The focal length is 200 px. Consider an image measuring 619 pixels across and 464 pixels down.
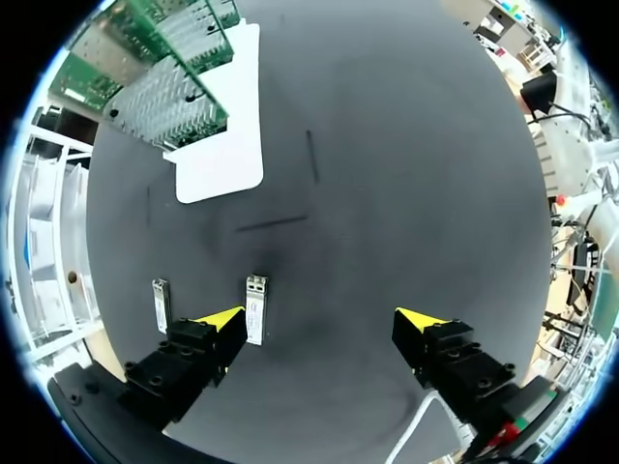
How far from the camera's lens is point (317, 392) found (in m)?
0.15

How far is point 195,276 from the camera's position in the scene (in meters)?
0.15

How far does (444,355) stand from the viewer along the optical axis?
0.06m

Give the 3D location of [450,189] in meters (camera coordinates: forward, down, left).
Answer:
(0.146, -0.040, -0.113)

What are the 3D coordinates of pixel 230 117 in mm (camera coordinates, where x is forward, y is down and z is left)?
(144, -104, 77)

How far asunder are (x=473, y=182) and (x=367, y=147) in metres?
0.11

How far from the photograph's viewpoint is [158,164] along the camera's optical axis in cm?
14.7

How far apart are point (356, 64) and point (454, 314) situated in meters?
0.26

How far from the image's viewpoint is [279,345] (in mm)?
149

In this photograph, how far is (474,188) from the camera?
5.75 inches

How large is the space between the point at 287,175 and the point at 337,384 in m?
0.18

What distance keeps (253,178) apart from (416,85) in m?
0.18

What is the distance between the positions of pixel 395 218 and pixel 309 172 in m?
0.07

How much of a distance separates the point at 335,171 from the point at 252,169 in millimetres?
63

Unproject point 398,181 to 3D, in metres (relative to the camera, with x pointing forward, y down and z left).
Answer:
(0.147, -0.043, -0.062)

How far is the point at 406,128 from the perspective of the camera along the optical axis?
0.479 feet

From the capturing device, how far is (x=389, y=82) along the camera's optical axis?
0.476ft

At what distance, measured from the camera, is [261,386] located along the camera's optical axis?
0.488 ft
